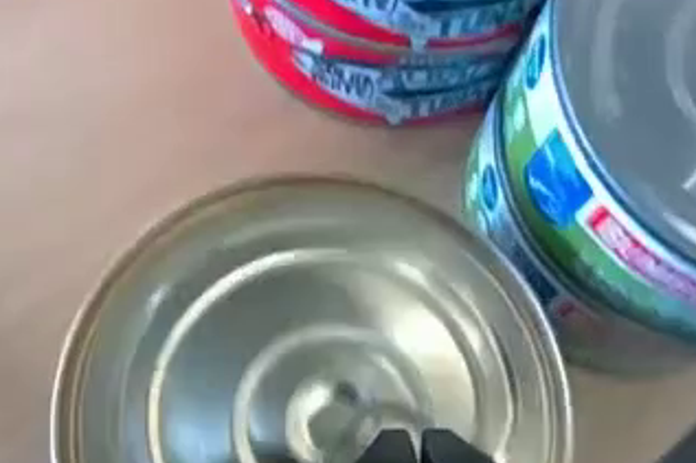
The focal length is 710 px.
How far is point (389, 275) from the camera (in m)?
0.120
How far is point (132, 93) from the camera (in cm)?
17.5
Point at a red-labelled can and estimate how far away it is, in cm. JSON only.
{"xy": [431, 5], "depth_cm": 13.4}
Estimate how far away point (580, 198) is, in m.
0.119
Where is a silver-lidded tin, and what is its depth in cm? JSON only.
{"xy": [310, 319], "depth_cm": 12.0}
